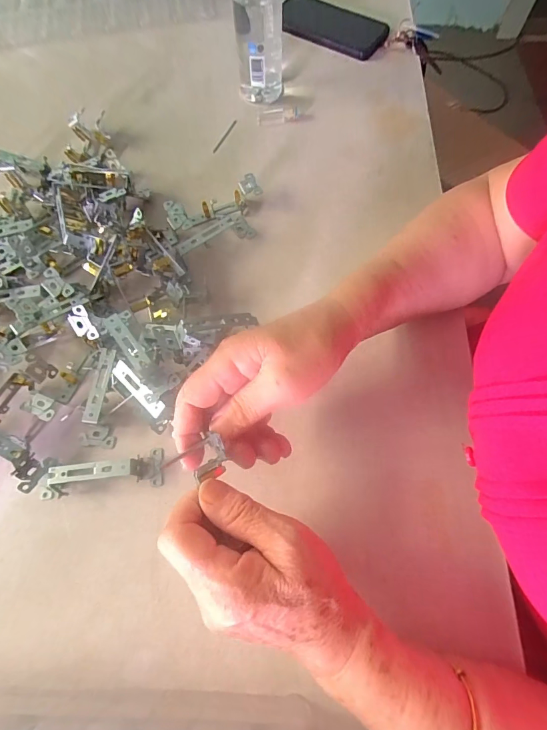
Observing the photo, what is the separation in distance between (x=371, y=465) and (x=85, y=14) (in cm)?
71.9

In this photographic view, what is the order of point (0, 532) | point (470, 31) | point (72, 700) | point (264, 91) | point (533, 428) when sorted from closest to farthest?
point (533, 428) → point (72, 700) → point (0, 532) → point (264, 91) → point (470, 31)

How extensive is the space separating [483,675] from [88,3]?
2.826ft

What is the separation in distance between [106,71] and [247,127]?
221 mm

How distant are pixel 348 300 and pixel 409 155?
0.32 meters

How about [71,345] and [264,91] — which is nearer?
[71,345]

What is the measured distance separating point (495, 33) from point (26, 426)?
9.147ft

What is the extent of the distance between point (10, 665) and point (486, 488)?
366 millimetres

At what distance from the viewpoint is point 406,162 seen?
1.485ft

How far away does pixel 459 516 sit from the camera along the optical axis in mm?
310

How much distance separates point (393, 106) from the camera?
1.624 feet

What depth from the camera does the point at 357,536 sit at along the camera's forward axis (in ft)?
1.00

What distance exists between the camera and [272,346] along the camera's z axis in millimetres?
237

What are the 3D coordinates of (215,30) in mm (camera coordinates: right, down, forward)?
(-87, -497, 552)

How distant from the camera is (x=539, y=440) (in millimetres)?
203

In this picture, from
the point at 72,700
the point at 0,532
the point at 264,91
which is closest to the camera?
the point at 72,700

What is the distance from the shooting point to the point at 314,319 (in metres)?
0.25

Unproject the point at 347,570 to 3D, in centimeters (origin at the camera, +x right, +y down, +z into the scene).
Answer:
(5.9, 16.3, 29.4)

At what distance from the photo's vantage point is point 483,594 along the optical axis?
0.29m

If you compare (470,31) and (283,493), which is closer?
(283,493)

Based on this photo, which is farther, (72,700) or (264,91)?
(264,91)

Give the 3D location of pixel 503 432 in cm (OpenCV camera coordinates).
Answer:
(13.6, 4.0, 22.0)

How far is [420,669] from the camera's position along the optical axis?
219 millimetres
